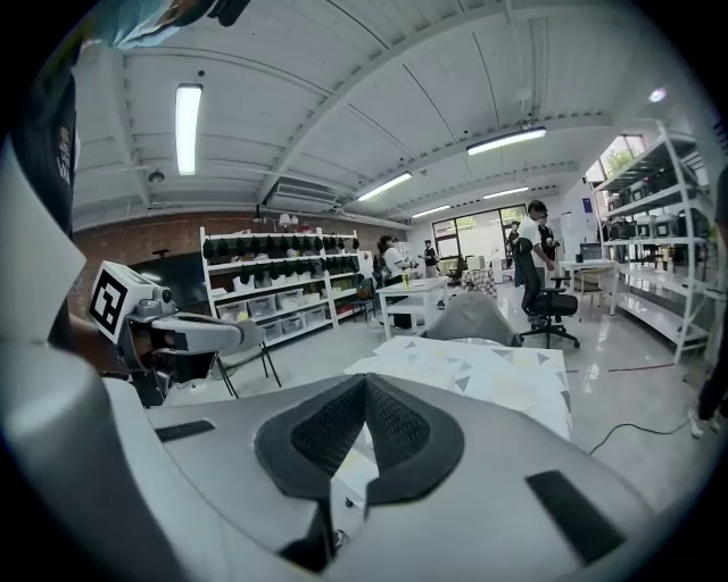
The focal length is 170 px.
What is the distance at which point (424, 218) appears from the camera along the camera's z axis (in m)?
4.970

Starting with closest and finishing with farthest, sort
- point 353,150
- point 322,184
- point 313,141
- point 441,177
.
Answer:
point 313,141, point 353,150, point 322,184, point 441,177

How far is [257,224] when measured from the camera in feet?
8.291

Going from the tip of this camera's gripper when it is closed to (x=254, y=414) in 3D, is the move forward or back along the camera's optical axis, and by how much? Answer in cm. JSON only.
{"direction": "back", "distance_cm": 5.4}

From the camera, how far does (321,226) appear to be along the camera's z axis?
386.4cm

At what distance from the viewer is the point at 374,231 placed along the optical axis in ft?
16.949

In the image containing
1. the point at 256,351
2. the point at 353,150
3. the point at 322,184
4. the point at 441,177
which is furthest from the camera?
the point at 441,177

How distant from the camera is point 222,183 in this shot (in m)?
2.108

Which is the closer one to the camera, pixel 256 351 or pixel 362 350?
pixel 256 351

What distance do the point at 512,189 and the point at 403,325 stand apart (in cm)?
452.3

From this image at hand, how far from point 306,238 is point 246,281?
4.353 feet

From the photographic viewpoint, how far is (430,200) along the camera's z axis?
4.334m

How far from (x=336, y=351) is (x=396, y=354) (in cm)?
182.9

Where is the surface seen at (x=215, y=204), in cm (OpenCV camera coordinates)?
(-259.9, -145.2, 218.3)

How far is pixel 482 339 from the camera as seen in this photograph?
33.84 inches

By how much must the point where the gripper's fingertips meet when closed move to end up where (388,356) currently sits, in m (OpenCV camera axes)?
(0.094, 0.226, 0.565)

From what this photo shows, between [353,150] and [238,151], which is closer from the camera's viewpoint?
[238,151]

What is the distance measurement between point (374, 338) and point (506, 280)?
189.26 inches

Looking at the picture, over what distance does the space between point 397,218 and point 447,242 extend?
67.77 inches

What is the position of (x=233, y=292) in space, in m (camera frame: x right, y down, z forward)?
(-1.994, 0.063, 2.181)

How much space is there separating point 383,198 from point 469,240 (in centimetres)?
280.3

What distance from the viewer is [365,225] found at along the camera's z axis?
192.52 inches

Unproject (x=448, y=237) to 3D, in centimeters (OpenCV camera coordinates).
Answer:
(242.7, -153.6, 469.7)

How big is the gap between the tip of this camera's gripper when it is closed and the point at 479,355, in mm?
630

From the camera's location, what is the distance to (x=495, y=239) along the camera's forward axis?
4202 millimetres

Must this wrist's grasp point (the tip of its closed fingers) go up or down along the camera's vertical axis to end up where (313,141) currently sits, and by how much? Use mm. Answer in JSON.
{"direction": "up", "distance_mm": 2122}

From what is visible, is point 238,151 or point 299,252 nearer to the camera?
point 238,151
